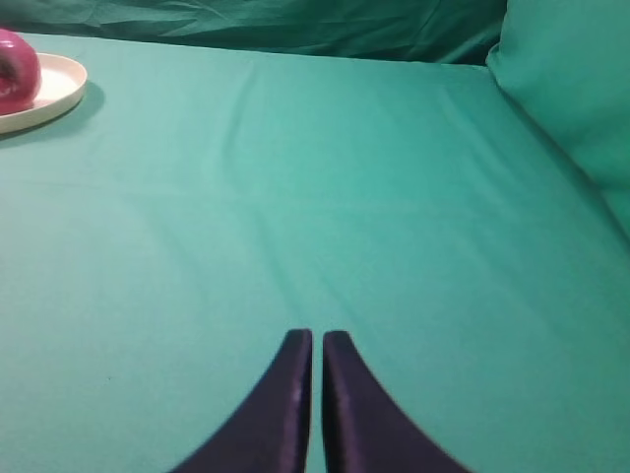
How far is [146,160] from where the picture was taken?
0.43 meters

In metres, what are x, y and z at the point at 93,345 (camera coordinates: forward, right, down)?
(0.277, -0.125, 0.066)

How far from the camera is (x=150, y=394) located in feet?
0.83

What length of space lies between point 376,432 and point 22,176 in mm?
423

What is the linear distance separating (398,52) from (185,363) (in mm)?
554

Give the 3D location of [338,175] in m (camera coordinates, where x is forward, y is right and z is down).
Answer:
(0.428, 0.021, -0.046)

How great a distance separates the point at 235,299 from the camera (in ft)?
1.01

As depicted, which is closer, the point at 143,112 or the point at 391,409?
the point at 391,409

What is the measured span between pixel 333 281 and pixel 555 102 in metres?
0.30

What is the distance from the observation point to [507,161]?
457 mm

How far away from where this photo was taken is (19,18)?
0.71 meters

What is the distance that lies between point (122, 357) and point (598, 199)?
0.38 meters

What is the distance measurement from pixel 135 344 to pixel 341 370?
21.5 cm

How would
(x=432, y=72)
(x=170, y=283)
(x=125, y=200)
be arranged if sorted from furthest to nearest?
(x=432, y=72) > (x=125, y=200) > (x=170, y=283)

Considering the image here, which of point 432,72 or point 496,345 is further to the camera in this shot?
point 432,72

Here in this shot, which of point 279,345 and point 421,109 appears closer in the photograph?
point 279,345

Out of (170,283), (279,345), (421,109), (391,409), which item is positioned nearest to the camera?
(391,409)

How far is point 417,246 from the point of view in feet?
1.17

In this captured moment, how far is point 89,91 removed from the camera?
1.782ft

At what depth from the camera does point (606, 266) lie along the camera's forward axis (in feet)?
1.13

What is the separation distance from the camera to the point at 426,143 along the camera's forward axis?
48.0 cm

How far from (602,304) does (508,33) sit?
0.40 meters

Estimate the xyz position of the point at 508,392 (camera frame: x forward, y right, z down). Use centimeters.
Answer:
(26.3, 10.4, 8.8)
